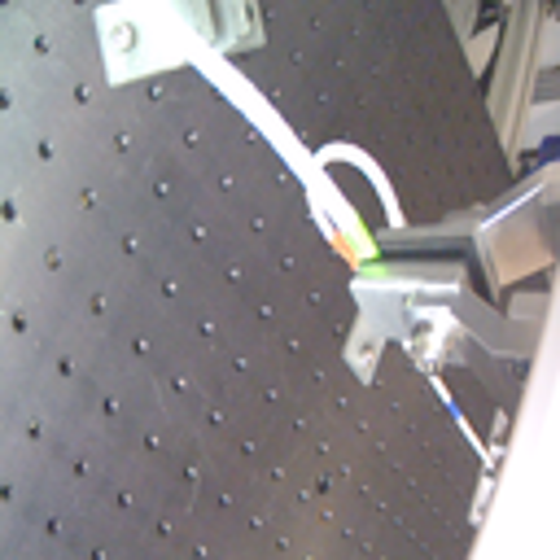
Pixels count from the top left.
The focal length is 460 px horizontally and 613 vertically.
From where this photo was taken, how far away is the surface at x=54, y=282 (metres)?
Its depth is about 0.180 metres.
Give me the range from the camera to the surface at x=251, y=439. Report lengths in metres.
0.243 metres.
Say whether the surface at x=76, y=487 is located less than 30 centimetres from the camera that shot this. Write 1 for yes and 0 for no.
1
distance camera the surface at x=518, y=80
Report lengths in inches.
That's 19.1 inches.
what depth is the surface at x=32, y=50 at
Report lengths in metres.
It's roughly 0.170 metres from the lens.
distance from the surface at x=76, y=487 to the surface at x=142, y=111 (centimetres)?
Roughly 13.3 centimetres.
